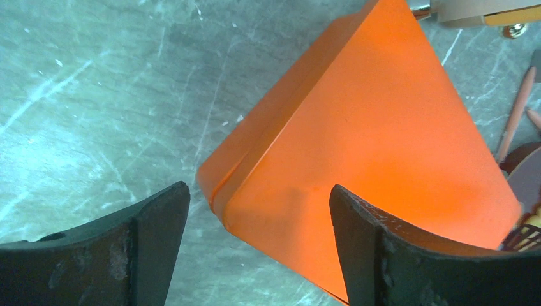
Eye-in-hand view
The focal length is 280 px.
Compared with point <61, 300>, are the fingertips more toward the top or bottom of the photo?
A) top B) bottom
A
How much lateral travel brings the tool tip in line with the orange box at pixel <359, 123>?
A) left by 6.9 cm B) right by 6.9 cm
B
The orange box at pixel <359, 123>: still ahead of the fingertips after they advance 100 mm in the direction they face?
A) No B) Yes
A
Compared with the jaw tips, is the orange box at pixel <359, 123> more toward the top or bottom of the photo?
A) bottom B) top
B
